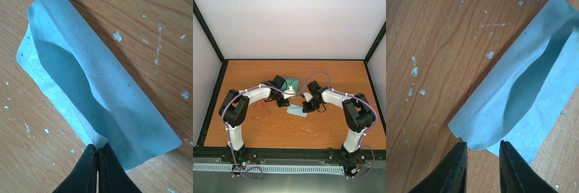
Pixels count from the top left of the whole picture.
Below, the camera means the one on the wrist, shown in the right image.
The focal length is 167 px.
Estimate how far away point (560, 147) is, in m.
0.135
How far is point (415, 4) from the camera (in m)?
0.128
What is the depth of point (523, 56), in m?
0.123
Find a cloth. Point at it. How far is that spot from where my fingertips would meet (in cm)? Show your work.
Where the fingertips would meet: at (483, 152), depth ≈ 9.5 cm
Cloth: at (529, 87), depth ≈ 12.4 cm
Ahead = object depth - fingertip depth = 12.4 - 9.5 = 2.9 cm
Right of the fingertips ≈ 3.5 cm
Down from the fingertips ≈ -3.8 cm
Distance = √(ahead² + right² + down²) = √(2.9² + 3.5² + (-3.8)²) = 5.9 cm
